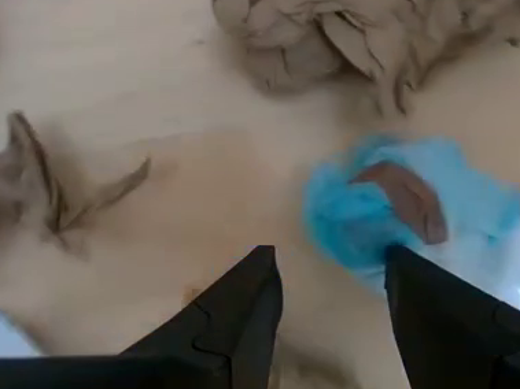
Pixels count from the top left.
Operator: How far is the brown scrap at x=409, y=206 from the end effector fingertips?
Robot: ~2.5 cm
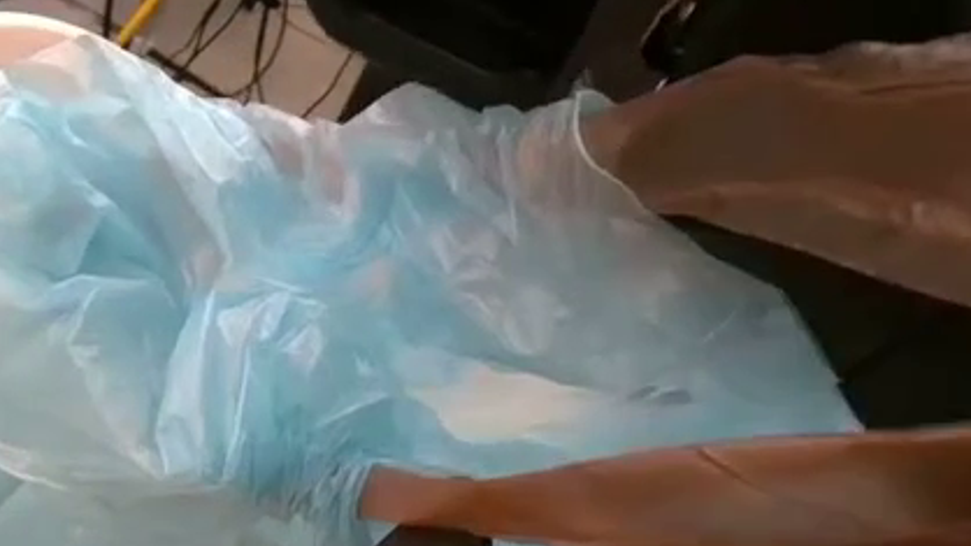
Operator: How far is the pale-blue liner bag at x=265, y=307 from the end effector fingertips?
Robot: ~6.5 cm
